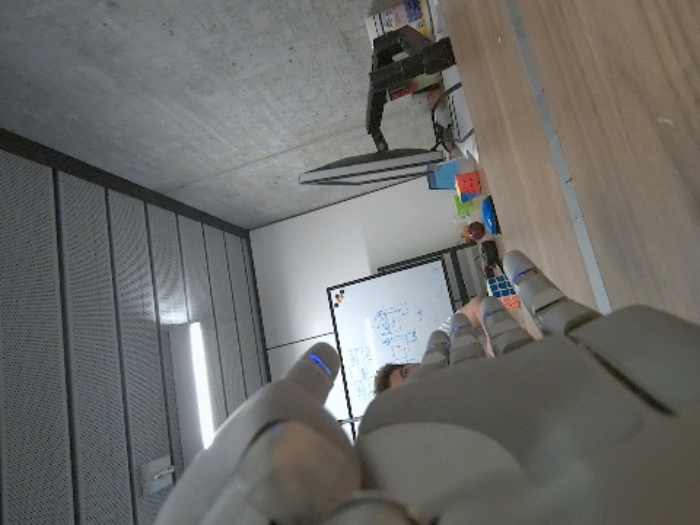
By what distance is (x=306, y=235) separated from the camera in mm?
2545

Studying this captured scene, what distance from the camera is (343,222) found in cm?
247.4

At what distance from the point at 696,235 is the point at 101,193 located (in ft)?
6.759

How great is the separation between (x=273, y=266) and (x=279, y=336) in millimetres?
492

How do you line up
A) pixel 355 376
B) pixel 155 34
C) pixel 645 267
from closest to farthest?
pixel 645 267, pixel 155 34, pixel 355 376

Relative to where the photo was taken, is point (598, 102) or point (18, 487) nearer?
point (598, 102)

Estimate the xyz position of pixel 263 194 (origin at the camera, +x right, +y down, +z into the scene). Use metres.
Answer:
(-0.531, -0.389, 2.179)

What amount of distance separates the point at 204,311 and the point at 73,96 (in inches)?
43.55

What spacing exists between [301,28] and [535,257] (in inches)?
46.95

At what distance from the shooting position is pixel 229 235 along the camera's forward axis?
2.464 m

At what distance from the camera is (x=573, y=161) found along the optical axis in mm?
198

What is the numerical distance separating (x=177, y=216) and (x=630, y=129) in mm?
2251

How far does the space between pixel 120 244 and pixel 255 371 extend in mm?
1083

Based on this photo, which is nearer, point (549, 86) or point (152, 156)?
point (549, 86)

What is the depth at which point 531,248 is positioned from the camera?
1.104 ft

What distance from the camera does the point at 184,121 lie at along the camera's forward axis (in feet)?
4.990

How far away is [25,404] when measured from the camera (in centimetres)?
125.4

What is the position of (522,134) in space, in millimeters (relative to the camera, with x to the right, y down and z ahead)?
(163, -110, 289)

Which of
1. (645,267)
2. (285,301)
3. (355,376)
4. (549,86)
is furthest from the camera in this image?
(285,301)

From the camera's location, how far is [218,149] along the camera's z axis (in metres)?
1.713

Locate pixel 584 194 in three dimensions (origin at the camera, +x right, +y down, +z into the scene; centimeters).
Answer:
(15.2, -4.1, 19.2)

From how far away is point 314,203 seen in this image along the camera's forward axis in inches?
95.60

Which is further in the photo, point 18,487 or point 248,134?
point 248,134
